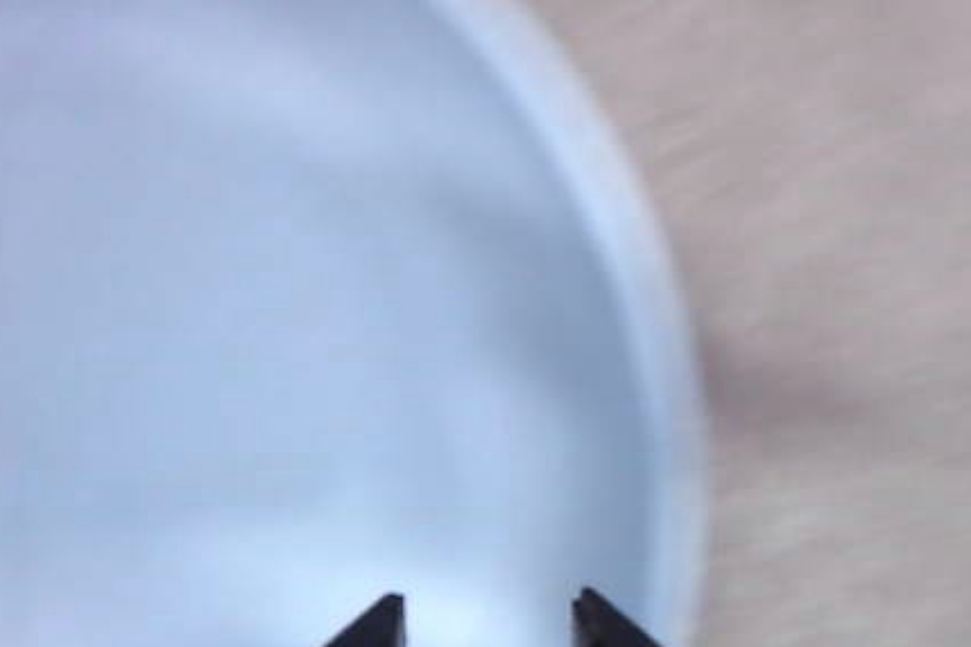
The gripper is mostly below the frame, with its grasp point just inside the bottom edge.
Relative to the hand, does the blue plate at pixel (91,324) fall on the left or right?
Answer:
left
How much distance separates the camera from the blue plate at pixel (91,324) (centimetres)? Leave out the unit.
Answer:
16.6
